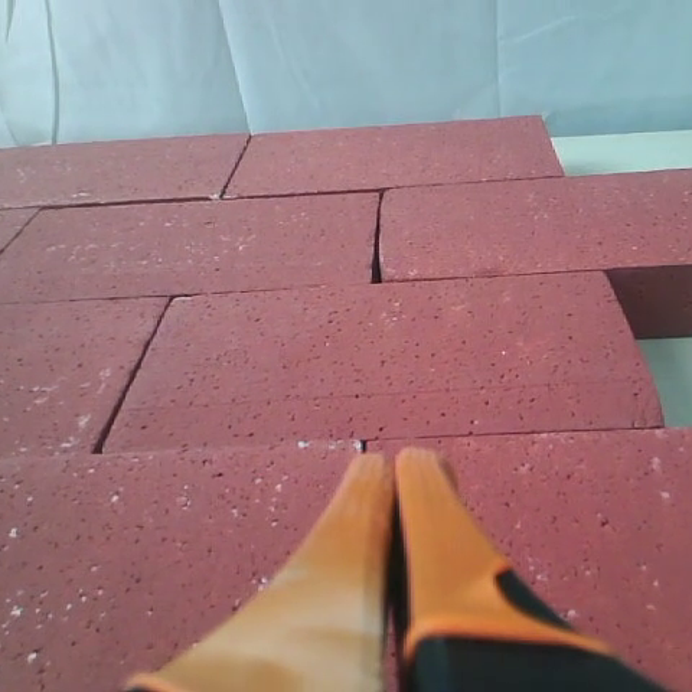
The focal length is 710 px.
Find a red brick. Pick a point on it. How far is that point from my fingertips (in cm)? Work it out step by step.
Where the fingertips would meet: pixel (398, 504), depth ≈ 12.0 cm
Red brick: pixel (516, 353), depth ≈ 33.2 cm
Forward = object depth - fingertip depth = 33.2 - 12.0 = 21.2 cm
Right of the fingertips ≈ 5.5 cm
Down from the fingertips ≈ -1.4 cm
Straight-line distance = sqrt(forward^2 + right^2 + down^2) = sqrt(21.2^2 + 5.5^2 + (-1.4)^2) = 21.9 cm
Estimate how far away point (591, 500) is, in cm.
26.2
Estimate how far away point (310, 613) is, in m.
0.071
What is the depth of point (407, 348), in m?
0.342
